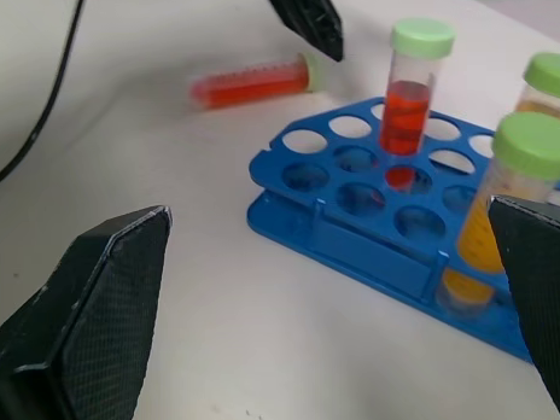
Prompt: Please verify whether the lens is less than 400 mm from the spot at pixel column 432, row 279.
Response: Yes.

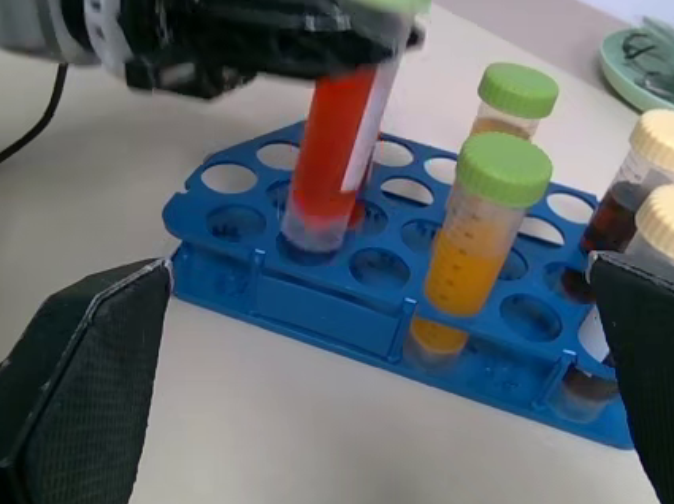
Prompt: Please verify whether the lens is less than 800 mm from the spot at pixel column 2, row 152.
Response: Yes.

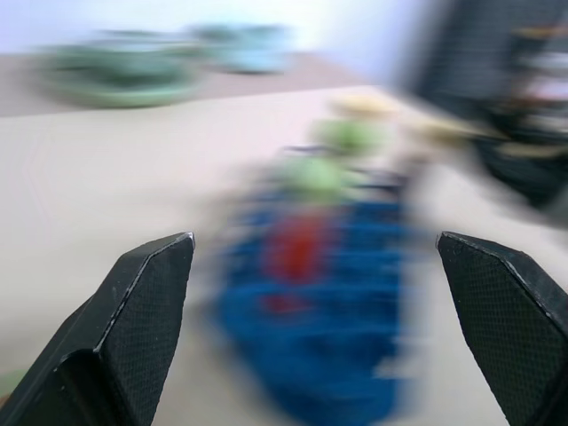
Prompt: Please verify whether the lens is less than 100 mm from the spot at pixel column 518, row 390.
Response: Yes.

